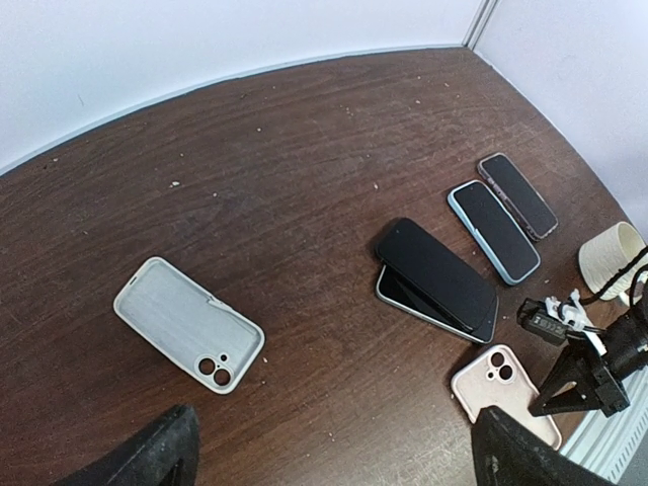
Counting only the direction the gripper points, the pink phone case at <480, 387> is ahead of the jaw tips by 177 millimeters.
The lateral shift required before the jaws line up with the pink phone case at <480, 387> is 156 millimeters right.
